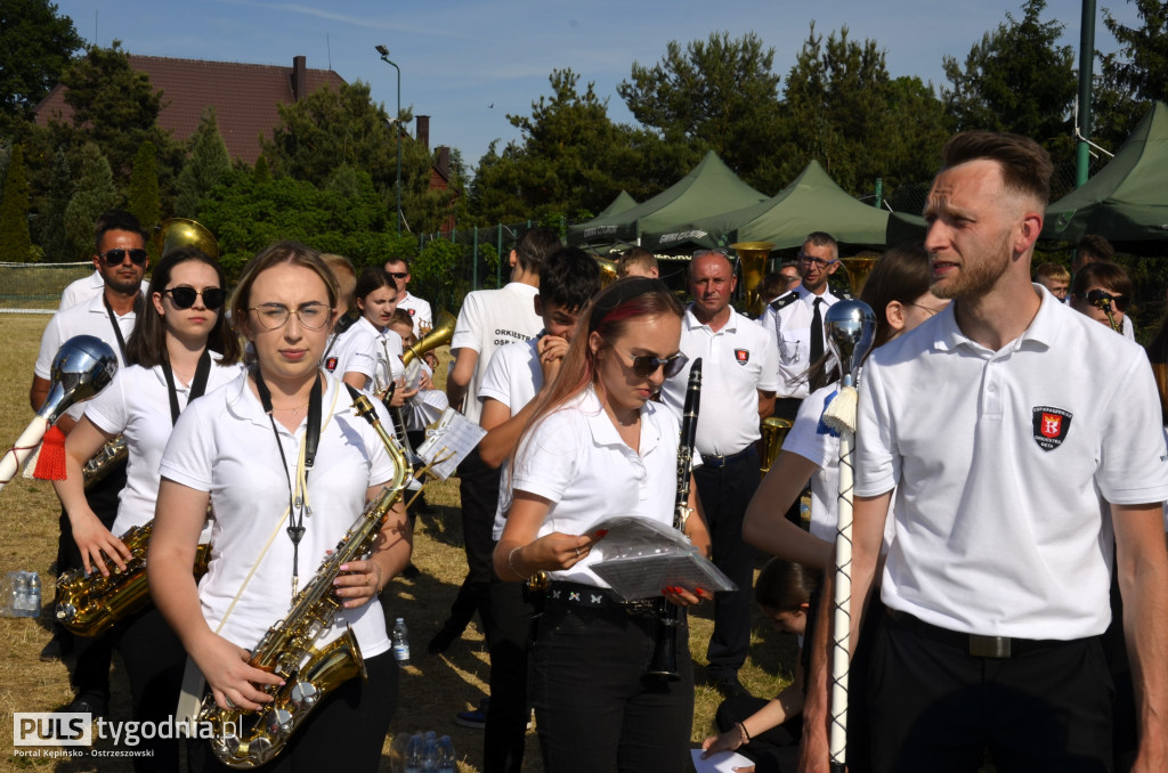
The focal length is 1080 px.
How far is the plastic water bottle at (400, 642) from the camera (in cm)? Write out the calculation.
Opposite edges: (398, 617), (402, 666)
Physical size ≈ 29.5 cm
Apparent size = √((402 - 398)² + (666 - 617)²) = 49 px
Depth = focal length · physical size / apparent size = 1080 · 29.5 / 49 = 650.2 cm
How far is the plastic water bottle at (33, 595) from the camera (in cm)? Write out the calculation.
Opposite edges: (32, 571), (32, 618)
Physical size ≈ 25.7 cm
Apparent size = 618 - 571 = 47 px
Depth = focal length · physical size / apparent size = 1080 · 25.7 / 47 = 590.6 cm
